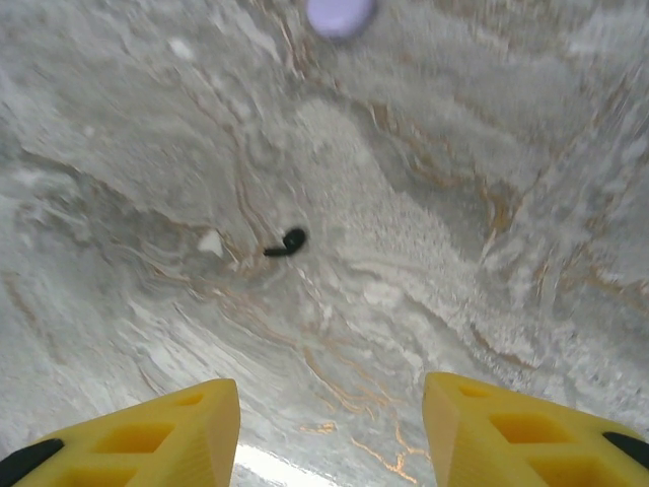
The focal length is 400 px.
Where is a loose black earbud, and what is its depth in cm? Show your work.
Pixel: (287, 240)
Edges: (272, 257), (305, 231)
Apparent size = sqrt((305 - 272)**2 + (257 - 231)**2) = 42 px
Actual size ~ 3.0 cm
Depth = focal length * actual size / apparent size = 400 * 3.0 / 42 = 28.6 cm
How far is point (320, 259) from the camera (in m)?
0.265
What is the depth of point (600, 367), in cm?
20.4
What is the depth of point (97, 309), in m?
0.320
